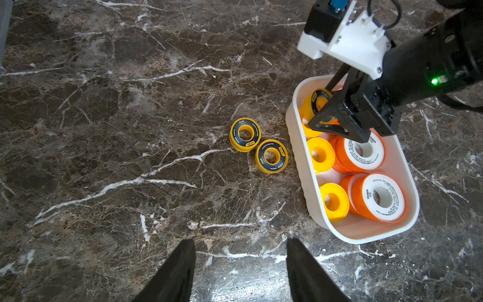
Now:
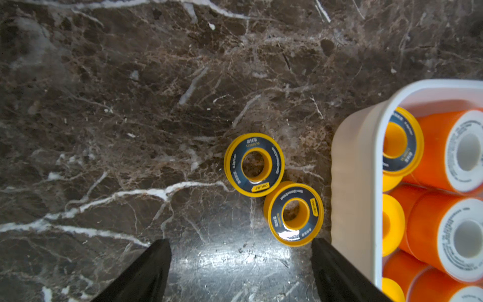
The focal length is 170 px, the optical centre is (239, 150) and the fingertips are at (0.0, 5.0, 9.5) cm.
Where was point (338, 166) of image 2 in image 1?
[289, 130]
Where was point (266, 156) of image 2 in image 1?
[250, 128]
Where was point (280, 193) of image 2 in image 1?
[261, 146]
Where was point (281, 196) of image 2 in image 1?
[262, 147]
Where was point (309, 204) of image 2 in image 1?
[279, 150]
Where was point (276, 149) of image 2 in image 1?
[255, 124]
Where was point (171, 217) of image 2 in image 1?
[205, 169]
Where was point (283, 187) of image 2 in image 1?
[262, 142]
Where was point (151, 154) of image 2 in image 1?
[191, 138]
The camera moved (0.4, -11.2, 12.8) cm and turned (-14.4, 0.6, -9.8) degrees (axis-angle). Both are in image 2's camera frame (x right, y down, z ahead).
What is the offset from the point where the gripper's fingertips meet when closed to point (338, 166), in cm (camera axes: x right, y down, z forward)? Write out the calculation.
Match in image 1: (289, 130)
Lens distortion: small
With the camera's turn undone = (289, 130) rotated by (14.4, -0.6, 9.8) degrees = (296, 94)
Parallax in y = 94 - 166 = -72 px
Pixels from centre = 94 - 150 = -56 px
Depth = (focal length × move down - pixels from centre × move ahead) / parallax = (170 × (-11.2) - (-56) × 12.8) / (-72) = (-1904 - (-716.8)) / (-72) = -1187.2 / (-72) = 16.5 cm
Right of the camera = (x - centre x) × depth / focal length = (338 - 239) × 16.5 / 170 = 9.6 cm
Down from the camera = (y - centre y) × depth / focal length = (166 - 150) × 16.5 / 170 = 1.6 cm
Offset = (right, down, depth) - fingertips = (9.6, 1.6, 16.5) - (0.0, 5.0, 9.5) = (9.6, -3.4, 7.0) cm
Between the fingers? no
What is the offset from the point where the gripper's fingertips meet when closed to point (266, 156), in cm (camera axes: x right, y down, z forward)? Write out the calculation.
Match in image 1: (250, 128)
Lens distortion: small
With the camera's turn undone = (250, 128) rotated by (14.4, -0.6, 9.8) degrees = (257, 85)
Parallax in y = 85 - 156 = -71 px
Pixels from centre = 85 - 150 = -65 px
Depth = (focal length × move down - pixels from centre × move ahead) / parallax = (170 × (-11.2) - (-65) × 12.8) / (-71) = (-1904 - (-832)) / (-71) = -1072 / (-71) = 15.1 cm
Right of the camera = (x - centre x) × depth / focal length = (266 - 239) × 15.1 / 170 = 2.4 cm
Down from the camera = (y - centre y) × depth / focal length = (156 - 150) × 15.1 / 170 = 0.5 cm
Offset = (right, down, depth) - fingertips = (2.4, 0.5, 15.1) - (0.0, 5.0, 9.5) = (2.4, -4.5, 5.6) cm
Between the fingers? no
